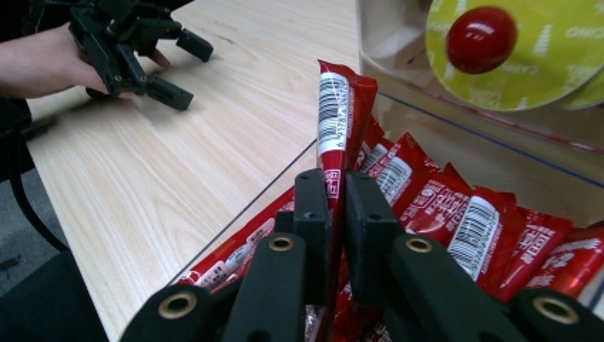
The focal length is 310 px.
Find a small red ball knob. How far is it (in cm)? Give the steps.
Position in the image: (480, 27)
Endpoints: (448, 40), (514, 40)
Apparent size = 514 - 448 = 66 px
Actual size ~ 1.6 cm
Depth = focal length * actual size / apparent size = 310 * 1.6 / 66 = 7.5 cm
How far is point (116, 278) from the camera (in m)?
0.212
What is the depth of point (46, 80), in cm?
31.0
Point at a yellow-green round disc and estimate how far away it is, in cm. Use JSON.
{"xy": [526, 70], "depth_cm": 9.8}
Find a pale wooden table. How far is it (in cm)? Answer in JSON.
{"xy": [177, 185], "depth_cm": 25.8}
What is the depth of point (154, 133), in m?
0.311
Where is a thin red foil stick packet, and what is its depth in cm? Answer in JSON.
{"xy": [341, 121], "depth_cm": 10.4}
